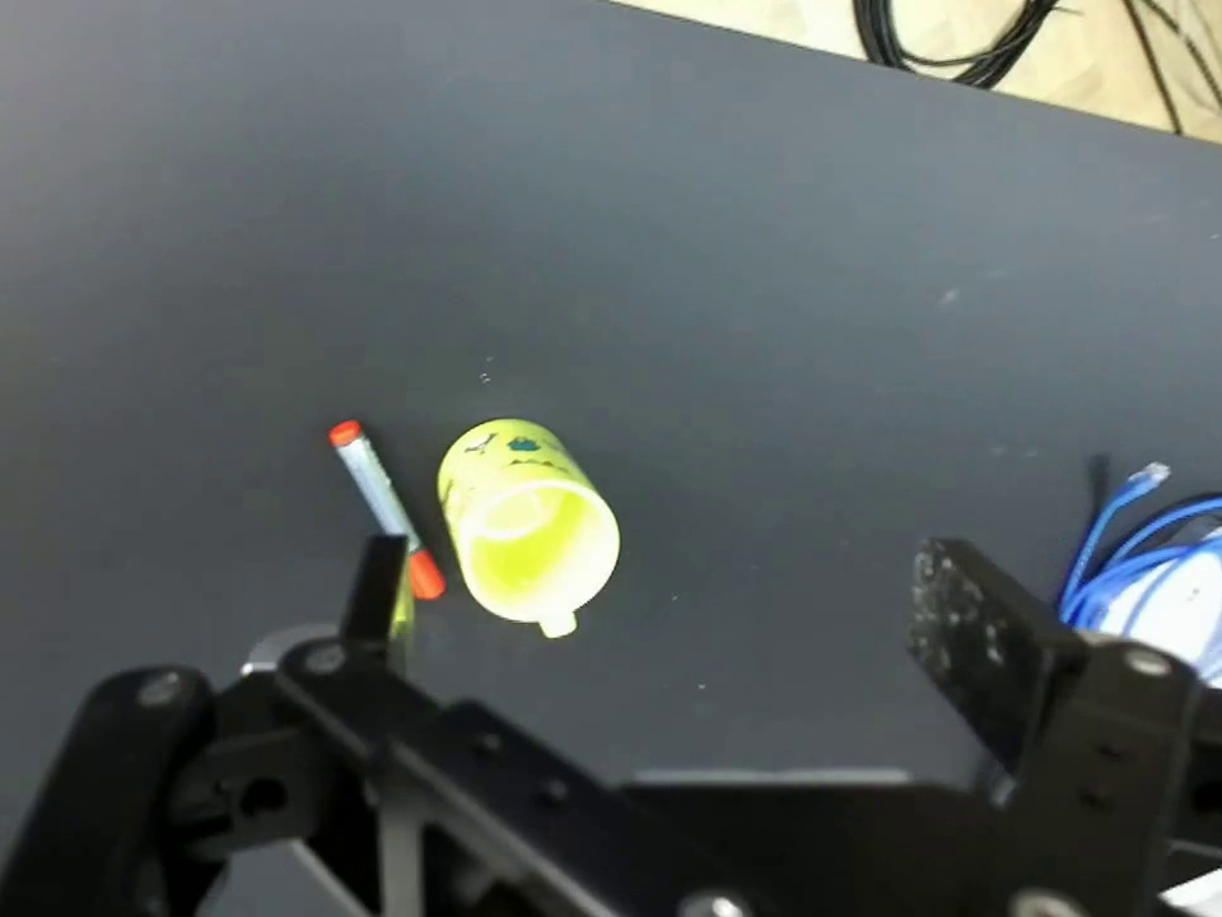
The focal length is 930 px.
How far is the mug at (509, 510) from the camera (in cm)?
55.6
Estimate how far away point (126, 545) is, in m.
0.556
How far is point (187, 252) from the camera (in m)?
0.498
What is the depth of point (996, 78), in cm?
136.3
